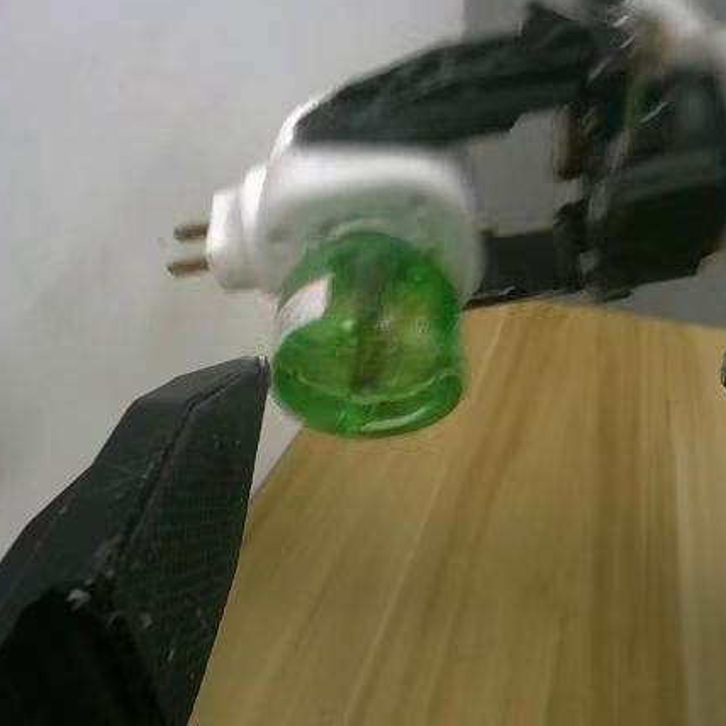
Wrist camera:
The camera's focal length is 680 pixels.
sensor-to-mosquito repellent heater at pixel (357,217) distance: 13 centimetres.
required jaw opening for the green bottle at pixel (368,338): 3 centimetres.
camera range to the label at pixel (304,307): 12 centimetres.
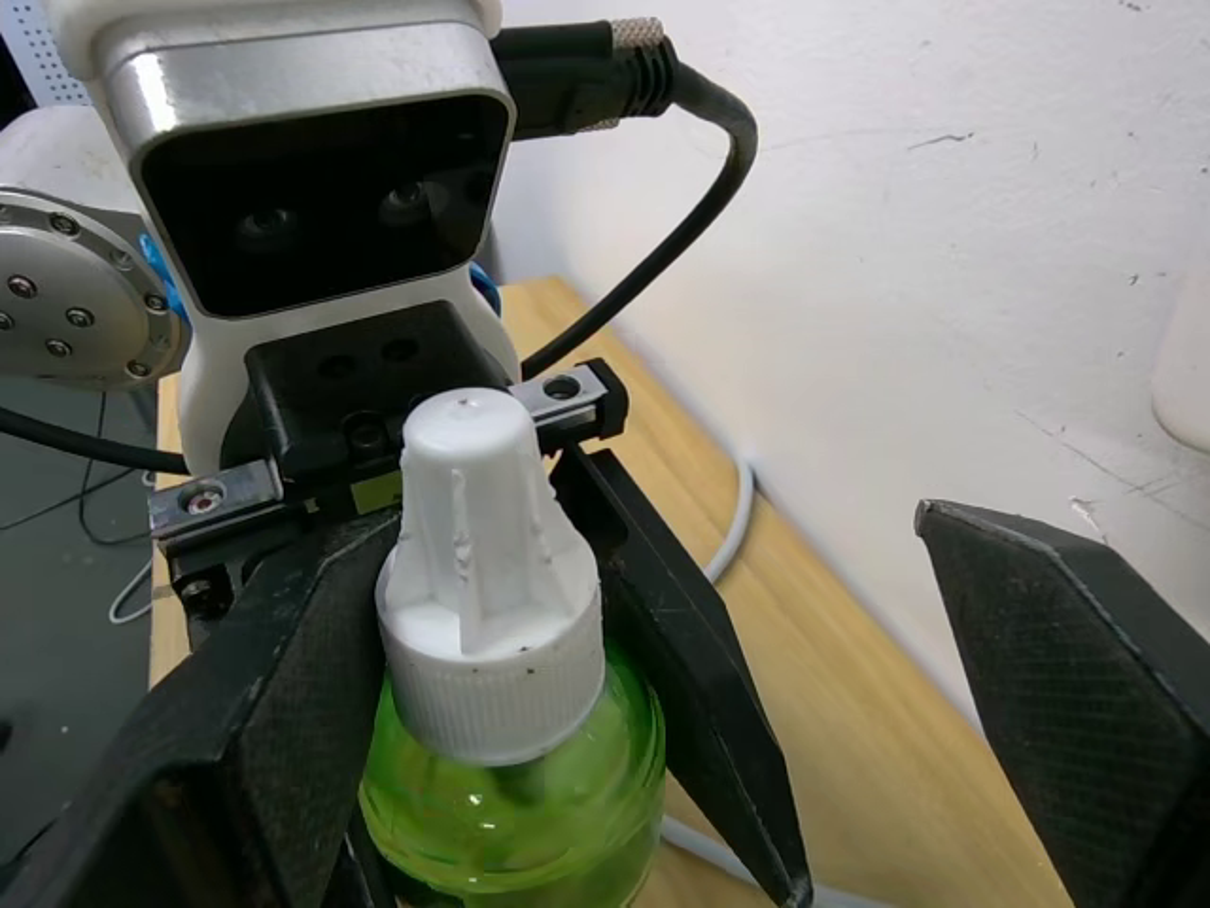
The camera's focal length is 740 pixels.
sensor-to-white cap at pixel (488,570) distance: 8 centimetres.
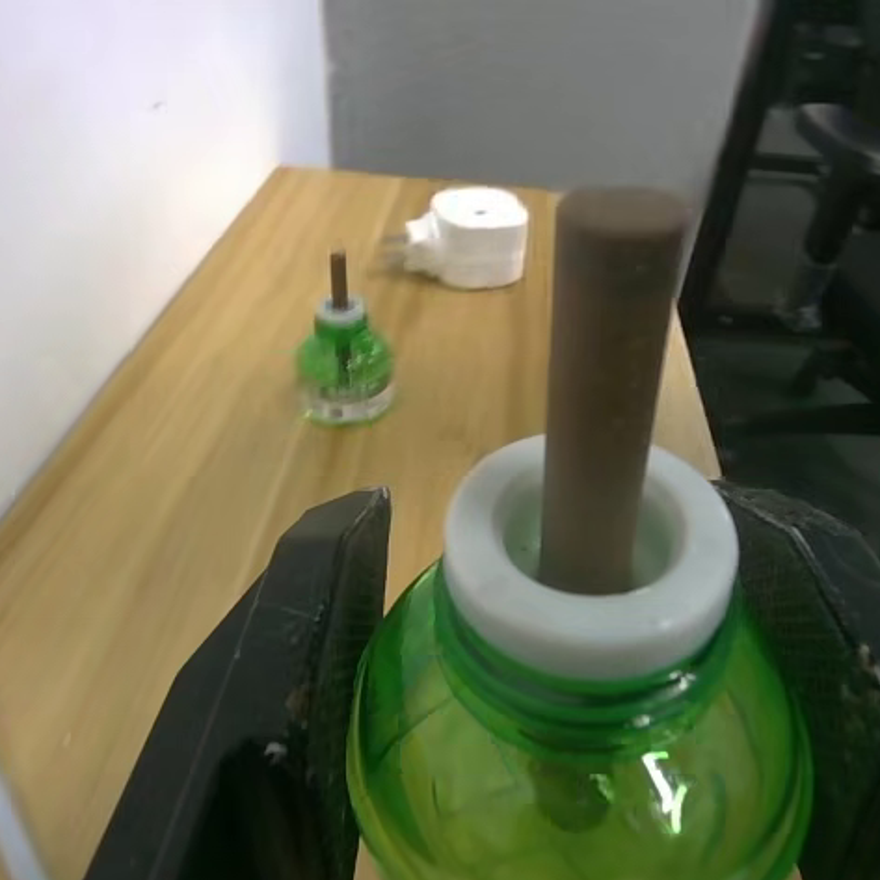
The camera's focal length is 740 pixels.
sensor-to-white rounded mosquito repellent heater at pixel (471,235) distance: 43 centimetres.
